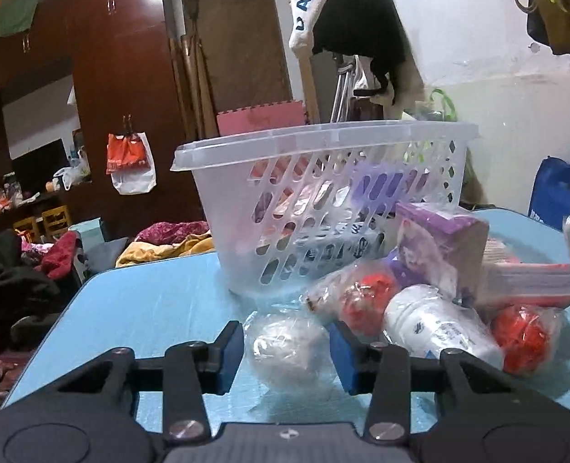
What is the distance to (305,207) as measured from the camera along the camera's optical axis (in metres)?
0.255

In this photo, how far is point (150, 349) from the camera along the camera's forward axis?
225mm

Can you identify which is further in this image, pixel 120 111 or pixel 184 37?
pixel 184 37

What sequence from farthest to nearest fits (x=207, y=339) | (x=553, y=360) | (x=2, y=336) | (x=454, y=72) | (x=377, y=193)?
(x=454, y=72), (x=2, y=336), (x=377, y=193), (x=207, y=339), (x=553, y=360)

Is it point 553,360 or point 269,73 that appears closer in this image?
point 553,360

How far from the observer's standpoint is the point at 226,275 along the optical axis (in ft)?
0.927

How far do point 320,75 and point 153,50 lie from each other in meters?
1.355

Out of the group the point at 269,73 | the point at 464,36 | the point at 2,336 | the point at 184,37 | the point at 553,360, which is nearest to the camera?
the point at 553,360

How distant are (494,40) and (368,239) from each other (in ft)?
2.902

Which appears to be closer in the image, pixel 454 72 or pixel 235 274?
pixel 235 274

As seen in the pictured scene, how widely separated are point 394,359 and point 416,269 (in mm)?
116

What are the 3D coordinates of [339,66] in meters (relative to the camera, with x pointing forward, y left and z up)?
(1.897, -0.333, 1.020)

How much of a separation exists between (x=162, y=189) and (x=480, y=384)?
8.077ft

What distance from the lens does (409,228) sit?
0.198 m

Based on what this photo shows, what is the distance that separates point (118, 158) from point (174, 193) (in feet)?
1.635

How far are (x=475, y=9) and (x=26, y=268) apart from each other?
1497mm

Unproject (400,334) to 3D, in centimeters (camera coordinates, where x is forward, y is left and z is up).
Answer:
(16.3, -6.0, -5.3)

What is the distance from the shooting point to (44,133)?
2.404 meters

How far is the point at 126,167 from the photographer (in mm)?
2176

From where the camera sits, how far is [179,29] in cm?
242.1

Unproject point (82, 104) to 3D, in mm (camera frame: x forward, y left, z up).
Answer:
(2037, 1478, 951)

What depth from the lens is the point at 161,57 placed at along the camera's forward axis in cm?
205.1

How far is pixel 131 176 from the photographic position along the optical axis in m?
2.219
